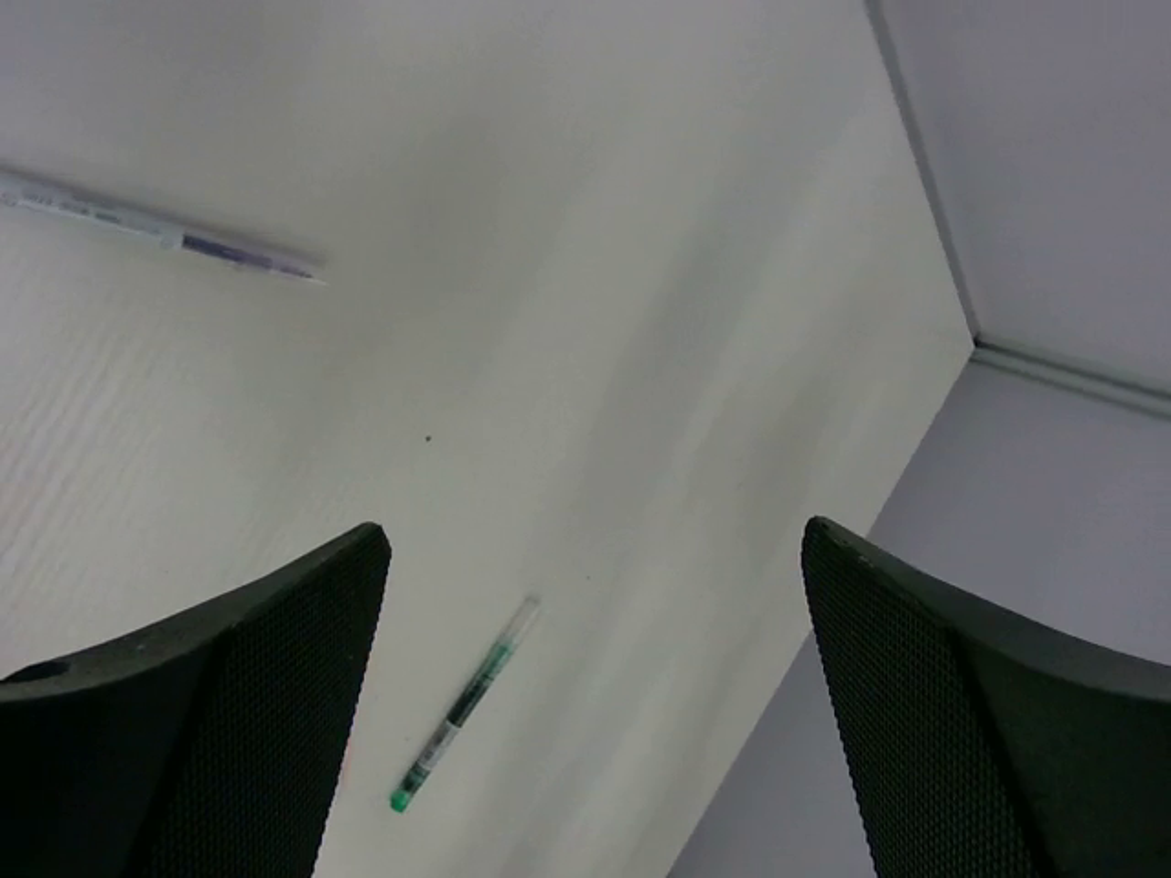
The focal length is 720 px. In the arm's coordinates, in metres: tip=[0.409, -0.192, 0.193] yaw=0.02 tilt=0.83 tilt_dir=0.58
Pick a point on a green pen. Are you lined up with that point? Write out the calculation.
Green pen: at (509, 639)
Spot straight below the gripper: (264, 329)
Error right in the picture ~ 0.100 m
Error up in the picture ~ -0.217 m
Picture right, in the arm's axes = (cos(yaw), sin(yaw)) = (cos(0.02), sin(0.02)) = (1.000, 0.020)
Picture up, in the arm's axes = (-sin(yaw), cos(yaw)) = (-0.020, 1.000)
Move = error right * picture right + error up * picture up = 0.100 * (1.000, 0.020) + (-0.217) * (-0.020, 1.000) = (0.104, -0.215) m
New position = tip + move = (0.409, -0.192) + (0.104, -0.215) = (0.513, -0.407) m
Length of the move = sqrt(0.104**2 + (-0.215)**2) = 0.239 m
Lined up (within 0.02 m)? 0.239 >= 0.02, so no
